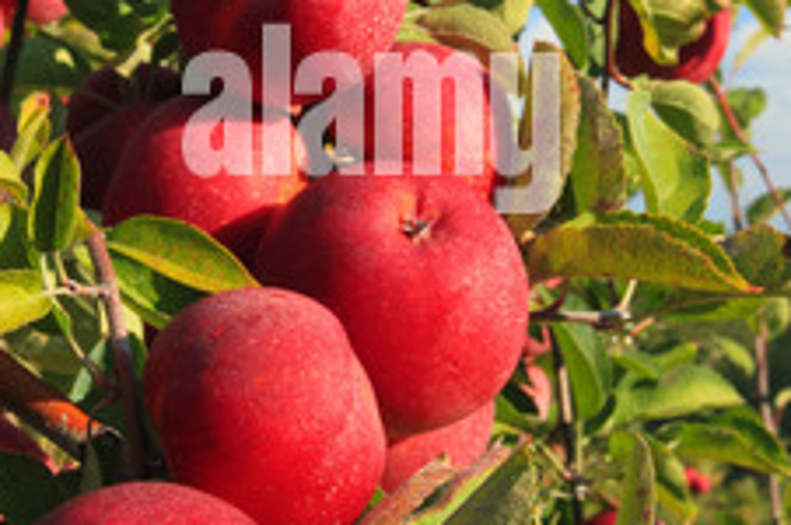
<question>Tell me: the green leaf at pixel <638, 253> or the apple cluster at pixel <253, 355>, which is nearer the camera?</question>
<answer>apple cluster</answer>
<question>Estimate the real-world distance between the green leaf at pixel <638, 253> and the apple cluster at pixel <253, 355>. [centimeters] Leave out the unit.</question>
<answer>13.9</answer>
